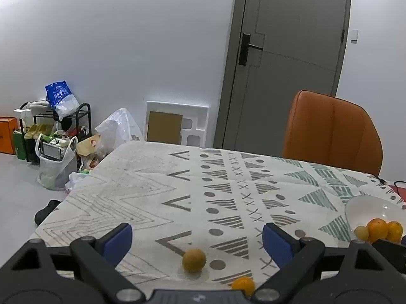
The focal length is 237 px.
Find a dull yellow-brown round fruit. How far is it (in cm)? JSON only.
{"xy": [193, 261], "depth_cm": 23.9}
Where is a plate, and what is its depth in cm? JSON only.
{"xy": [369, 208], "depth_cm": 34.3}
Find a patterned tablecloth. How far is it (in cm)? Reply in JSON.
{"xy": [144, 187], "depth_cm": 37.4}
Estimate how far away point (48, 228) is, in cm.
25.7
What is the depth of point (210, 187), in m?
0.40
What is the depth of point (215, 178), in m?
0.43
